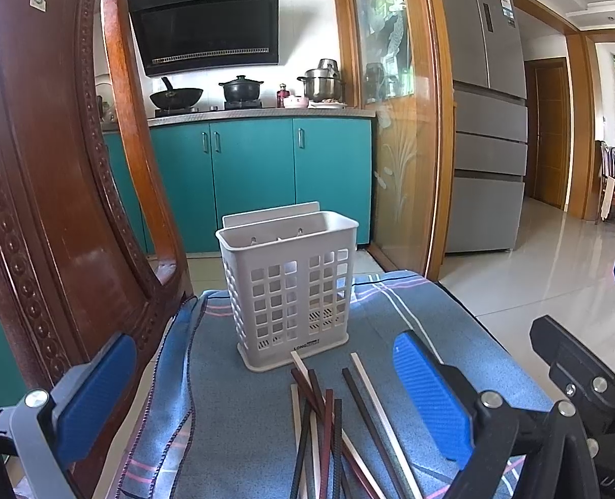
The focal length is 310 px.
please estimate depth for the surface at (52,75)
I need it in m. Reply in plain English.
It's 0.16m away.
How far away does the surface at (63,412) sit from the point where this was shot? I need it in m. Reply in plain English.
I'd estimate 0.05m.
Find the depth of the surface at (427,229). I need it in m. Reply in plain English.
Depth: 1.16m.
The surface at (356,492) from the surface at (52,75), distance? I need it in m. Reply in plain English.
Just about 0.42m.
